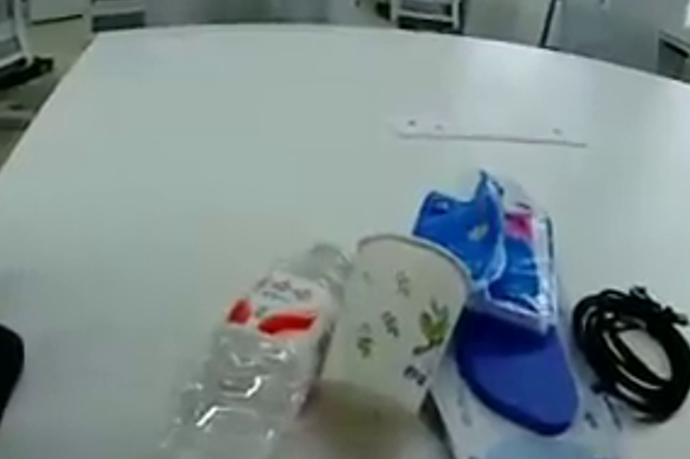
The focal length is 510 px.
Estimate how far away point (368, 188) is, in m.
0.469
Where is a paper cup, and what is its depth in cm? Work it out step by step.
Pixel: (406, 292)
Endpoints: (374, 402), (421, 241)
Size in the image = sqrt((421 - 374)^2 + (402 - 241)^2) = 168 px
Real size ≈ 8.3 cm
Distance = focal length * real size / size in the image = 510 * 8.3 / 168 = 25.2 cm
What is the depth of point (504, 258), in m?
0.329
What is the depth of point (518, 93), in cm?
80.5
